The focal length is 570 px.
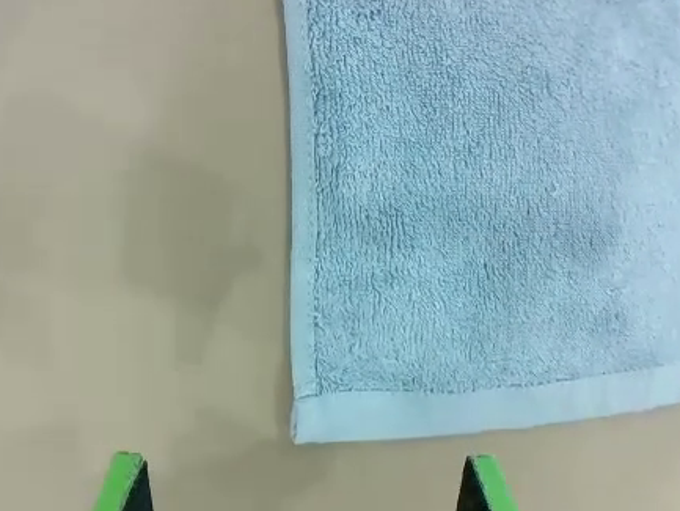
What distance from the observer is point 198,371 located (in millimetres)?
171

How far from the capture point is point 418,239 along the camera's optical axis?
172 millimetres

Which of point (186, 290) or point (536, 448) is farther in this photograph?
point (536, 448)

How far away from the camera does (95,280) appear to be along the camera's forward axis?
16.1 centimetres

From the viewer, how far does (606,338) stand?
0.619 feet

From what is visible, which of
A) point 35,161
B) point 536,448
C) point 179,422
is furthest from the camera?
point 536,448

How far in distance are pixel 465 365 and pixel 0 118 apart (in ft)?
0.55

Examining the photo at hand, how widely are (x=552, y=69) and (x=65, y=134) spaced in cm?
15.1

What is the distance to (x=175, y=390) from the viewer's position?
0.561 ft

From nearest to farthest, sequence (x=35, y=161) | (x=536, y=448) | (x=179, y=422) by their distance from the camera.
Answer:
(x=35, y=161) → (x=179, y=422) → (x=536, y=448)

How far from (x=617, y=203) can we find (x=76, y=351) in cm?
18.6

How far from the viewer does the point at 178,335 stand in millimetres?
168

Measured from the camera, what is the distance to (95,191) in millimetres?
157

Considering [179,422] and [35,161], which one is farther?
[179,422]

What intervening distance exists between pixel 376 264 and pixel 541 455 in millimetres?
99

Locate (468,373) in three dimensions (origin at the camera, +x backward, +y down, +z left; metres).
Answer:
(-0.183, 0.038, -0.043)

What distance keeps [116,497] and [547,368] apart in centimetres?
14.4

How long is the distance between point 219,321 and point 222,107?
64 mm

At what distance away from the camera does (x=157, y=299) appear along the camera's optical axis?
165mm

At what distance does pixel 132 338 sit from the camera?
16.6 cm

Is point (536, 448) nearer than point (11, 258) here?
No

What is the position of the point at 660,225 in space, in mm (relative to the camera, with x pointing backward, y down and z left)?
(-184, -13, -116)

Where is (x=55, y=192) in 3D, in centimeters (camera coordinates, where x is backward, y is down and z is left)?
(-15.5, -2.0, 8.4)
